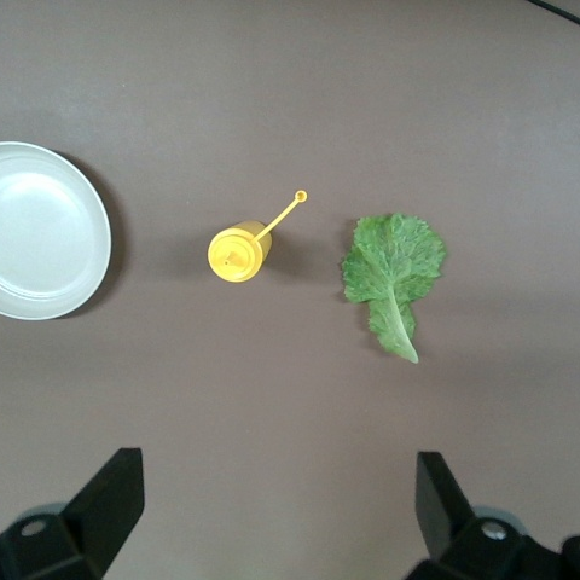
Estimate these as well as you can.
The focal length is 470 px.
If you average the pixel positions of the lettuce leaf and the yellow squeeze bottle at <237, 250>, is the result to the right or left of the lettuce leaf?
left
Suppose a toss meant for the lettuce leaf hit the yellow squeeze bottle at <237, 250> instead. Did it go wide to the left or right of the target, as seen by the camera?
left
